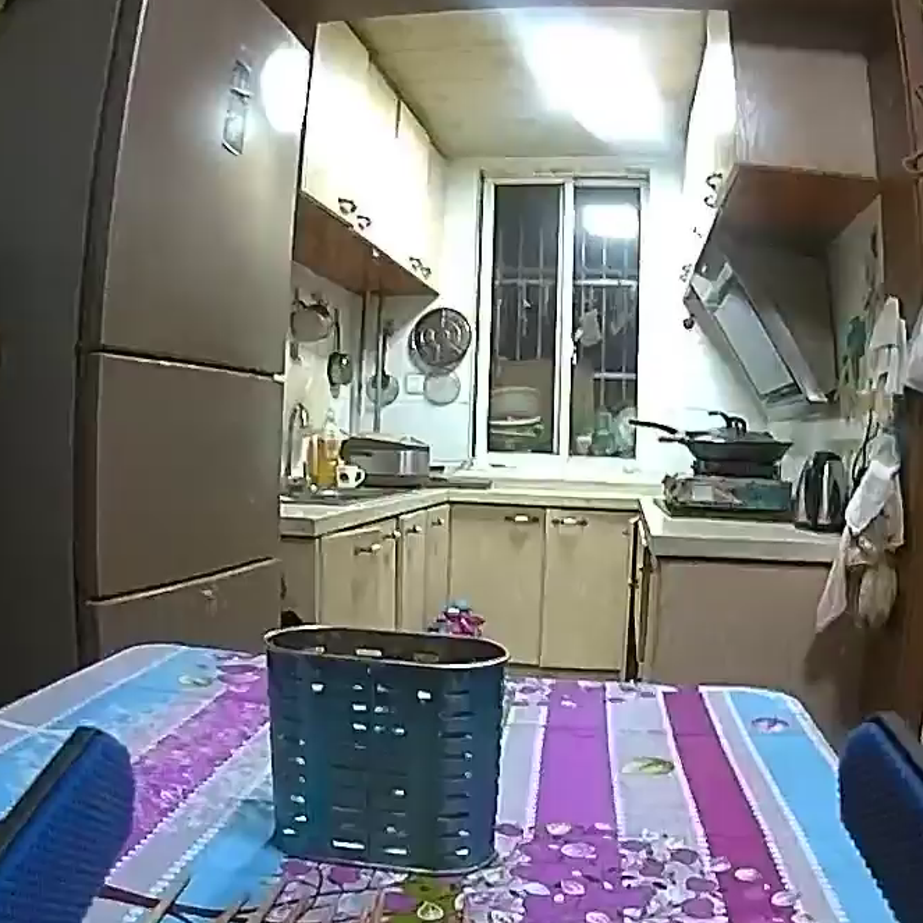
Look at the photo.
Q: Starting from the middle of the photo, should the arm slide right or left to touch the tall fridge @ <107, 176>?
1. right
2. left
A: 2
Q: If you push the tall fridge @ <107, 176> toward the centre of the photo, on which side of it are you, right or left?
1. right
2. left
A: 2
